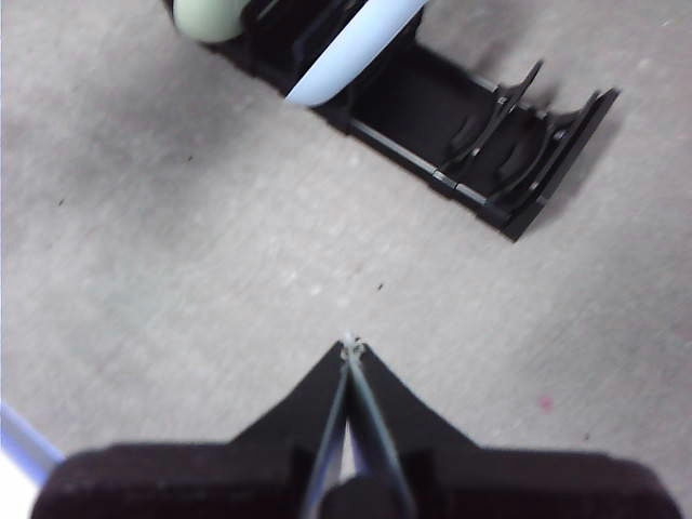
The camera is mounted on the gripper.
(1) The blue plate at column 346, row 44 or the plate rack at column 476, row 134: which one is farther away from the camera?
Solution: The plate rack
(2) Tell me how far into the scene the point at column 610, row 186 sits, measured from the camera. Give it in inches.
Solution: 17.3in
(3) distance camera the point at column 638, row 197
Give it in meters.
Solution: 0.435m
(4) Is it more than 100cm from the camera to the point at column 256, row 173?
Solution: No
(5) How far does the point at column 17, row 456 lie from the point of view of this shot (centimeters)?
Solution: 37.8cm
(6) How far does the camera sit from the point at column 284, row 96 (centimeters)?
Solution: 47.4cm
